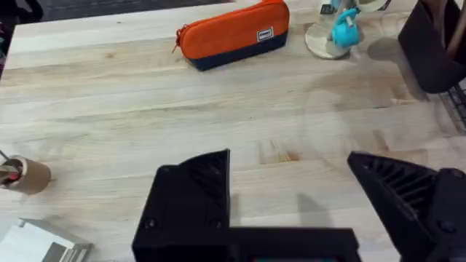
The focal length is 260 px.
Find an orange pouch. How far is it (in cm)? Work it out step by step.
Location: (242, 33)
Edges: (182, 52), (288, 18)
Span in pixels = √((288 - 182)² + (52 - 18)²) = 111 px
Physical span ≈ 22.8 cm
Distance = focal length · physical span / span in pixels = 260 · 22.8 / 111 = 53.4 cm
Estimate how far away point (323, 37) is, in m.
0.582
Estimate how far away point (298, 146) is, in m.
0.501
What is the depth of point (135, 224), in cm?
46.5
